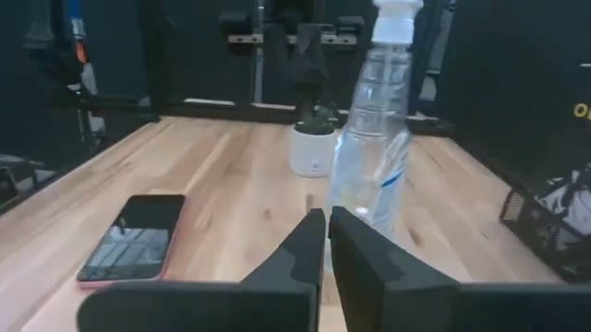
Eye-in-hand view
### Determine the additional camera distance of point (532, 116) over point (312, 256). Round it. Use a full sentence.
The distance from the camera to point (532, 116) minus the distance to point (312, 256) comes out to 18in.

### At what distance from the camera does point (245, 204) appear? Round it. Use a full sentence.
The distance between the camera and point (245, 204) comes out to 16in.

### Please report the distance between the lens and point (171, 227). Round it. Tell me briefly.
By my estimate, point (171, 227) is 13in from the camera.

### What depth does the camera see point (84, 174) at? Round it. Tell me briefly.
The picture puts point (84, 174) at a depth of 18in.

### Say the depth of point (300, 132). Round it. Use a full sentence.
Seen from the camera, point (300, 132) lies at a depth of 19in.

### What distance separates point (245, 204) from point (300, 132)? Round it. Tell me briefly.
Taking depth into account, point (245, 204) and point (300, 132) are 6in apart.

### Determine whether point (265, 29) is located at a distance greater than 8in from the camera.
Yes.

